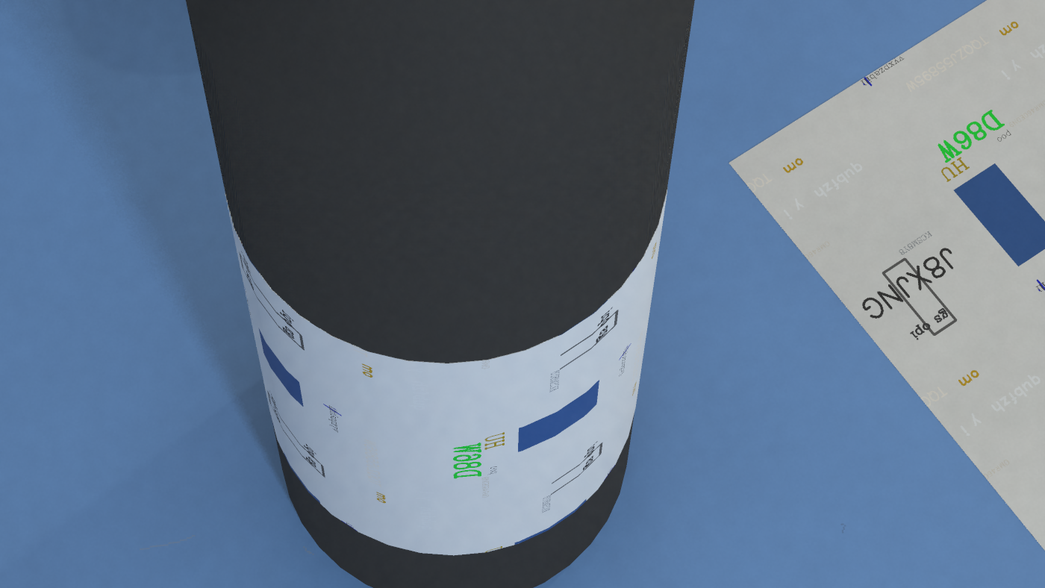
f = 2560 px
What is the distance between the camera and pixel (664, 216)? 26.5 in.
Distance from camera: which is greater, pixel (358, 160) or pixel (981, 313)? Pixel (981, 313).
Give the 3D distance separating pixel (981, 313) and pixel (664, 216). 3.4 in.
